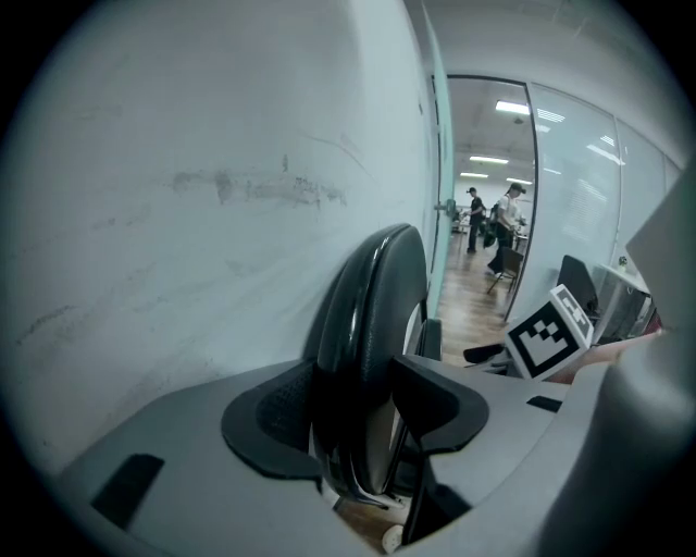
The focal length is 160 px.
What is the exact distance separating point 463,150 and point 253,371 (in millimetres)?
6390

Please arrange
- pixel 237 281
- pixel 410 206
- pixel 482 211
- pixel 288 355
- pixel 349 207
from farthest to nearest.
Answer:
pixel 482 211, pixel 410 206, pixel 349 207, pixel 288 355, pixel 237 281

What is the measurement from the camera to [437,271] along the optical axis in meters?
0.742

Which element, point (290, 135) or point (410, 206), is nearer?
point (290, 135)

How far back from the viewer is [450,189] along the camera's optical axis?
0.606 m

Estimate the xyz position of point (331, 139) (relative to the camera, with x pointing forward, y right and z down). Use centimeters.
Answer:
(8.5, -1.3, -8.7)

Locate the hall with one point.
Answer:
(507, 223)

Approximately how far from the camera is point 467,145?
3.552 metres

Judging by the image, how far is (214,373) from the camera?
0.049 meters

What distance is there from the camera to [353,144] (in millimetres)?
108

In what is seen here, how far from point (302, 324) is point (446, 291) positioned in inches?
92.88

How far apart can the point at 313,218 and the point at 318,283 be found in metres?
0.039

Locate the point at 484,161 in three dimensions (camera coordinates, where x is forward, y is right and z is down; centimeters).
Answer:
(353.7, 403.5, -355.4)

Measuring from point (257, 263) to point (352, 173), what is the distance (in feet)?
0.331

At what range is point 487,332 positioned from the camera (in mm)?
1253

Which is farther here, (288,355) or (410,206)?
(410,206)

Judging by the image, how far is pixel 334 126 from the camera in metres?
0.084

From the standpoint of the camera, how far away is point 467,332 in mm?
1298
